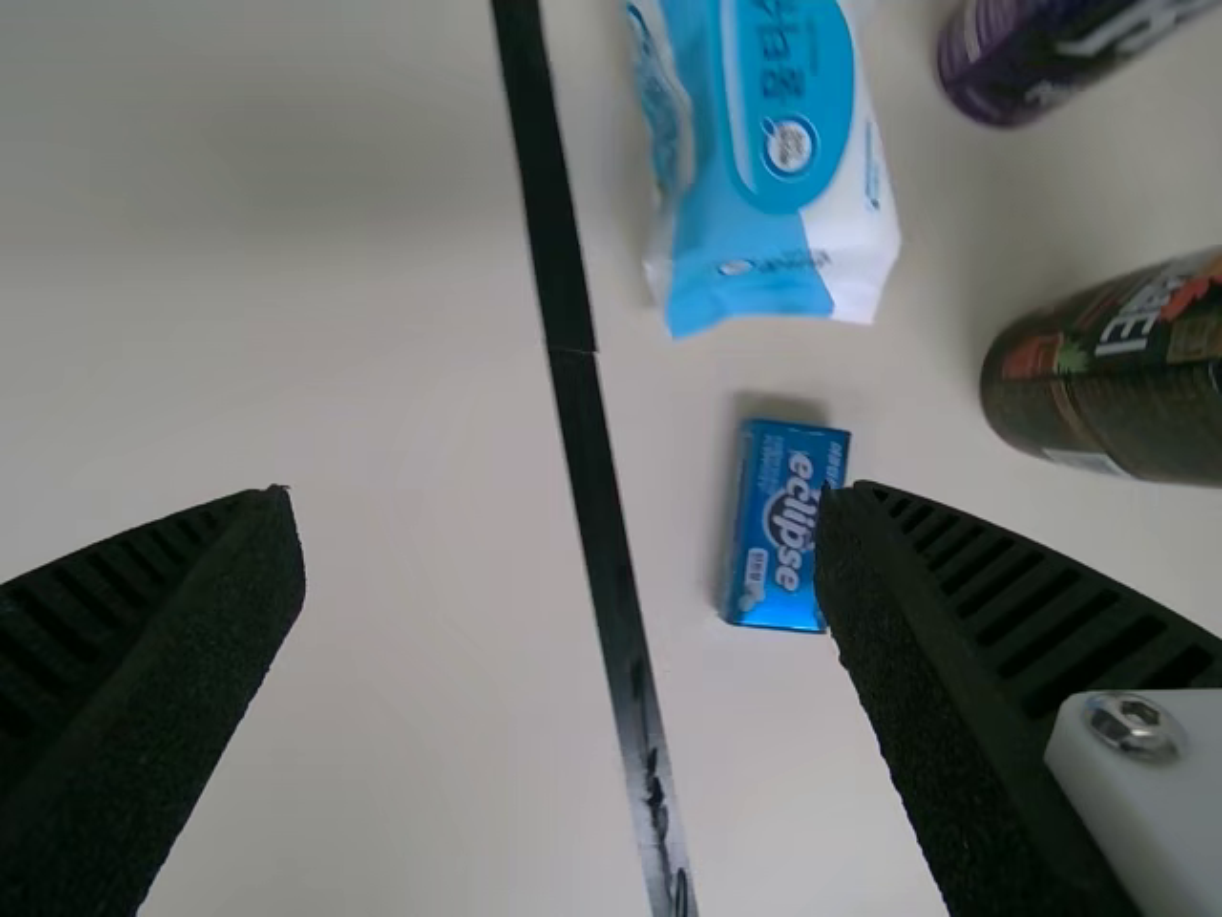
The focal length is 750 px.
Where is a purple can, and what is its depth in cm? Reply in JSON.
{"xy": [1016, 58], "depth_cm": 26.3}
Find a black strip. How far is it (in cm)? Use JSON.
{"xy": [655, 797], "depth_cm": 29.6}
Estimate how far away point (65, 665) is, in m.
0.073
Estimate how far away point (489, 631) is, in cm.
28.7
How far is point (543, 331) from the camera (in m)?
0.287
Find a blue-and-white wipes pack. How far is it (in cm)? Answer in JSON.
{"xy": [774, 224], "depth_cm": 24.4}
